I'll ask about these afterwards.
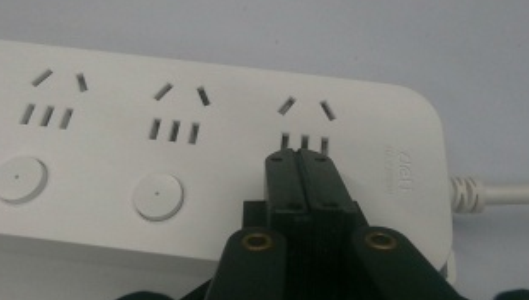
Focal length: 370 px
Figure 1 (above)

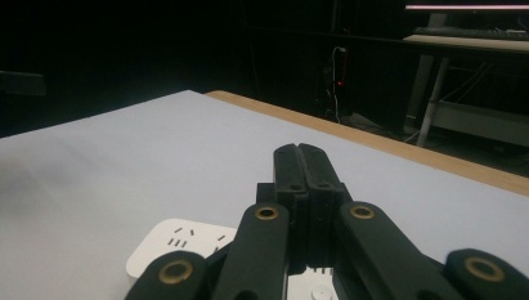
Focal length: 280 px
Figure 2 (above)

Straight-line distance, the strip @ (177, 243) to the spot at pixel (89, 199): 168 millimetres.
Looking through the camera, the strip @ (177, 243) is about 242 millimetres away.
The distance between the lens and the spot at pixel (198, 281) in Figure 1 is 114 millimetres.
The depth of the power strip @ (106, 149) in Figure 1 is 113 millimetres.
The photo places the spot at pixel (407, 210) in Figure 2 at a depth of 330 millimetres.
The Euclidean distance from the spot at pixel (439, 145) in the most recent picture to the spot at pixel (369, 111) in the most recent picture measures 526 millimetres.
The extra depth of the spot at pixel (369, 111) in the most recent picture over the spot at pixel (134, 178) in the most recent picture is 1292 millimetres.
